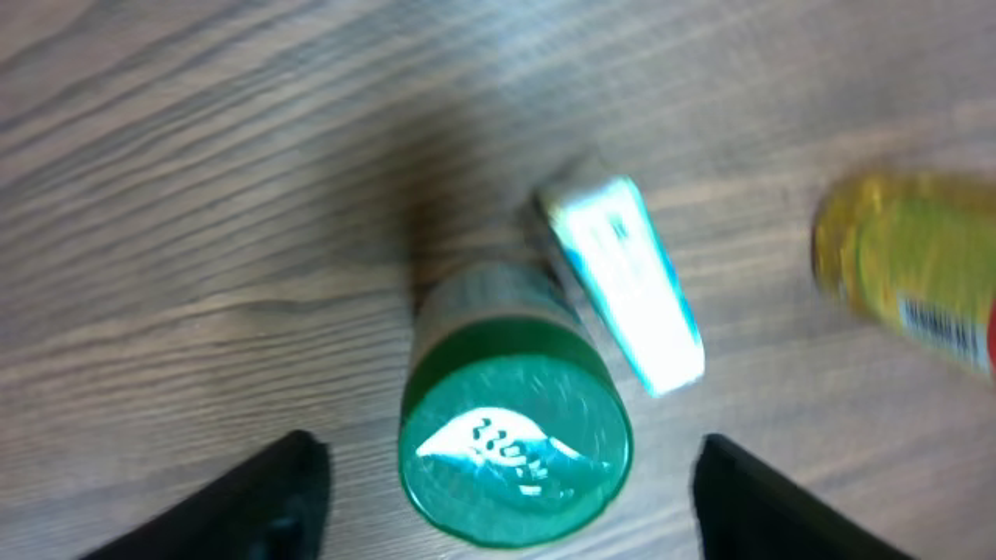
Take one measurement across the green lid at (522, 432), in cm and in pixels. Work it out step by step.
Real size ≈ 6.0 cm
Opposite edges: (400, 432), (631, 432)
Size in the image = 631 - 400 = 231 px
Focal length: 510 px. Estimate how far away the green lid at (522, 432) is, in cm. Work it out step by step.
Depth = focal length × real size / size in the image = 510 × 6.0 / 231 = 13.2 cm
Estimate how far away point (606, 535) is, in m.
0.262
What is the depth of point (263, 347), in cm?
21.1
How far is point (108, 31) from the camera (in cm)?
16.8
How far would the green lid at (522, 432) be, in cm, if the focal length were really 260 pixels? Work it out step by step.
Depth = focal length × real size / size in the image = 260 × 6.0 / 231 = 6.8 cm
